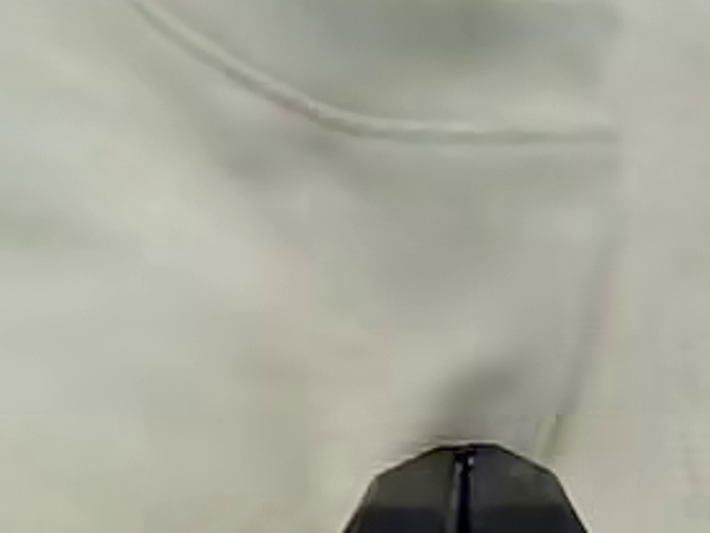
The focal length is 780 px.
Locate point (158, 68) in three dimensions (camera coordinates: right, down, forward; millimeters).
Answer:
(-25, -25, 114)

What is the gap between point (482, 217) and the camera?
0.341 ft

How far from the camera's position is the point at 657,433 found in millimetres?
94

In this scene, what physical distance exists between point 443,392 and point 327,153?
3.5cm

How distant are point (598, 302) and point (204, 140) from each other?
0.180 feet

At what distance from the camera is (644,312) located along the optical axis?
101 millimetres

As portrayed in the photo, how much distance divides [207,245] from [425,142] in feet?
0.103

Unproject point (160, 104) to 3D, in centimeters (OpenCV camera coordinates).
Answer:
(-2.4, -2.0, 11.1)

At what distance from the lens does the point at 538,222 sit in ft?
0.342

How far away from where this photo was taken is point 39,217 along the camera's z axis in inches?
4.11

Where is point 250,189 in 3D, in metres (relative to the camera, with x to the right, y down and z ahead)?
(-0.013, -0.009, 0.106)

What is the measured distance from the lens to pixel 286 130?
0.358ft

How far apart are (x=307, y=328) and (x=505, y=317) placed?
2.5 cm

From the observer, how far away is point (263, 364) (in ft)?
0.311

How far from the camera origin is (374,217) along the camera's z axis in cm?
10.4

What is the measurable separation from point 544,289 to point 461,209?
15 millimetres

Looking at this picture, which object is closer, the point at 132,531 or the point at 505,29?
the point at 132,531

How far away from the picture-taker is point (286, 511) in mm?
87
